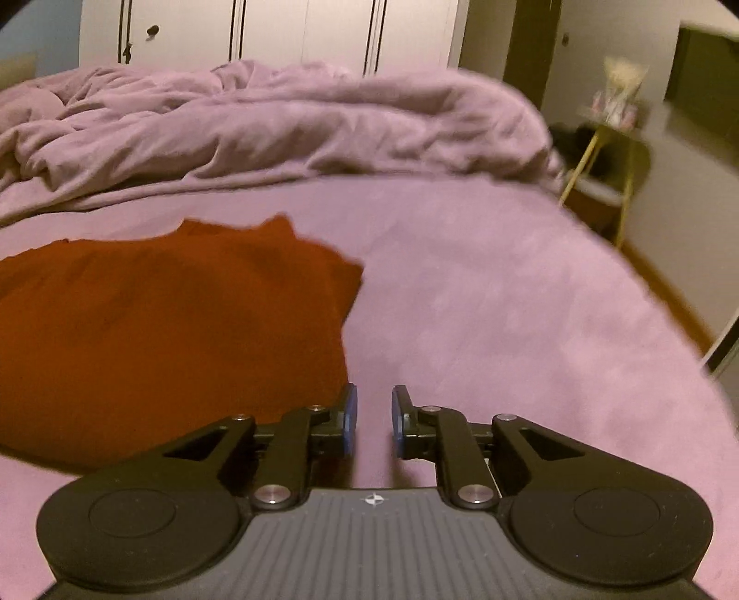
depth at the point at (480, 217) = 39.4 cm
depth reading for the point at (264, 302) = 20.6 cm
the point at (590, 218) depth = 167.9 cm
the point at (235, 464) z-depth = 6.8 cm
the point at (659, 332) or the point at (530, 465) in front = the point at (530, 465)
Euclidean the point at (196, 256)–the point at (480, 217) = 31.6 cm
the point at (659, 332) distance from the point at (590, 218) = 181.5 cm
